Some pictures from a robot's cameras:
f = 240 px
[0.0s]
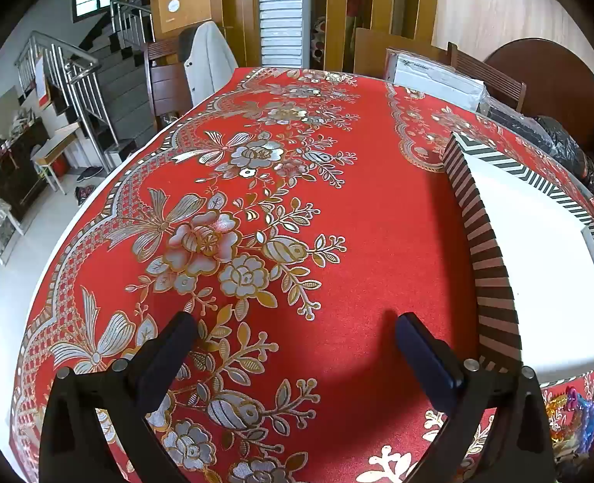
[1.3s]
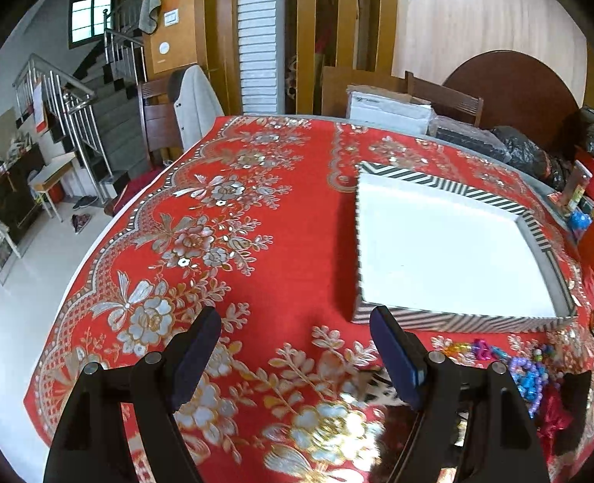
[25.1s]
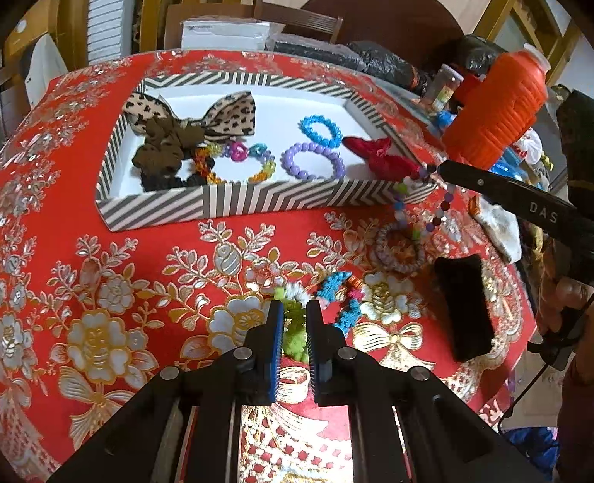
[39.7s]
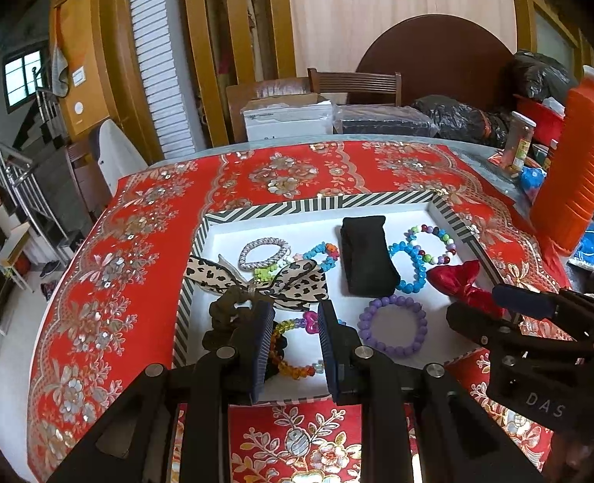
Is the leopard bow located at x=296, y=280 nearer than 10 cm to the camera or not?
nope
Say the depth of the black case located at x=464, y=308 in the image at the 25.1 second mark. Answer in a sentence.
The depth of the black case located at x=464, y=308 in the image at the 25.1 second mark is 17.8 cm.
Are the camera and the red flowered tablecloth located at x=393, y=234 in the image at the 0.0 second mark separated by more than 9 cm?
yep
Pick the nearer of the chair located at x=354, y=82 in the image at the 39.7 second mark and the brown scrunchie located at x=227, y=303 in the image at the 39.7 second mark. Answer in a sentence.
Checking the chair located at x=354, y=82 in the image at the 39.7 second mark against the brown scrunchie located at x=227, y=303 in the image at the 39.7 second mark, the one with less depth is the brown scrunchie.
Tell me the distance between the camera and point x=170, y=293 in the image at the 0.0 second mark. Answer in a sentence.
By my estimate, point x=170, y=293 in the image at the 0.0 second mark is 12.1 cm from the camera.
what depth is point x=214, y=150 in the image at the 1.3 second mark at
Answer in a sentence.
The distance between the lens and point x=214, y=150 in the image at the 1.3 second mark is 42.4 cm.
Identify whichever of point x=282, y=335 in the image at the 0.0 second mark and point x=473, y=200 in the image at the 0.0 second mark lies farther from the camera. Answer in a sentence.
Between point x=282, y=335 in the image at the 0.0 second mark and point x=473, y=200 in the image at the 0.0 second mark, the one lying at greater depth is point x=473, y=200 in the image at the 0.0 second mark.
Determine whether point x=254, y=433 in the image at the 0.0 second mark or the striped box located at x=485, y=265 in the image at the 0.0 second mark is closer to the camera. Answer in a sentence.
Of point x=254, y=433 in the image at the 0.0 second mark and the striped box located at x=485, y=265 in the image at the 0.0 second mark, the shallower in depth is point x=254, y=433 in the image at the 0.0 second mark.
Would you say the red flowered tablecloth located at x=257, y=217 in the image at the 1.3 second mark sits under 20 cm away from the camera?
nope
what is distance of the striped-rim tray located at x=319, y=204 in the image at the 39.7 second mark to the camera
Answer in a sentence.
Along the camera's viewing axis, the striped-rim tray located at x=319, y=204 in the image at the 39.7 second mark is 30.4 cm out.
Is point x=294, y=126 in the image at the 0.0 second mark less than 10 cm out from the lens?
nope
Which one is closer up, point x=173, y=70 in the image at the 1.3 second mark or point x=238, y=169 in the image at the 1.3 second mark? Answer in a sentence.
Between point x=238, y=169 in the image at the 1.3 second mark and point x=173, y=70 in the image at the 1.3 second mark, the nearer to the camera turns out to be point x=238, y=169 in the image at the 1.3 second mark.
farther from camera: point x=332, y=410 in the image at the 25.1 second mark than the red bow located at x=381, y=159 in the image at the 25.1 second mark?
nope
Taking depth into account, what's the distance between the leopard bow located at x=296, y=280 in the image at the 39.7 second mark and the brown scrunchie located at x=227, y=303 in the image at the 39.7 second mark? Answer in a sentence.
The estimated distance from the brown scrunchie located at x=227, y=303 in the image at the 39.7 second mark to the leopard bow located at x=296, y=280 in the image at the 39.7 second mark is 6.6 cm.
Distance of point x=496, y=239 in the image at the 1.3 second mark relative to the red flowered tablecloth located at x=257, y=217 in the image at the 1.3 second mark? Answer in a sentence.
A straight line from the red flowered tablecloth located at x=257, y=217 in the image at the 1.3 second mark to point x=496, y=239 in the image at the 1.3 second mark would be 34.4 cm long.
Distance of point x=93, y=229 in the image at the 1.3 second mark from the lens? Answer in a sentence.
The camera depth at point x=93, y=229 in the image at the 1.3 second mark is 137.8 cm.
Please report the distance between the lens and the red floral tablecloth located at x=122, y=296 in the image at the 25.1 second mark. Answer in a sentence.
The camera is separated from the red floral tablecloth located at x=122, y=296 in the image at the 25.1 second mark by 12.4 cm.
